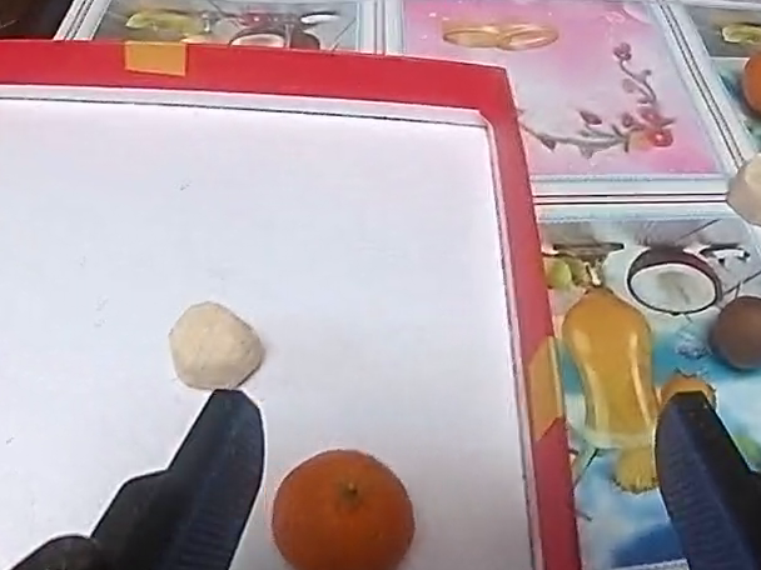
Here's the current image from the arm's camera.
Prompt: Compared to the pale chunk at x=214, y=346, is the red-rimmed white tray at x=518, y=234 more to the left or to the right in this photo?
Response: right

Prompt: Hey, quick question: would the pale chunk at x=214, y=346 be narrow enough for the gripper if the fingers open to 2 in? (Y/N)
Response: Y

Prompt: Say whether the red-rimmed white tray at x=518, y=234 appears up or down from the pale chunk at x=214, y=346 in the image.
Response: up

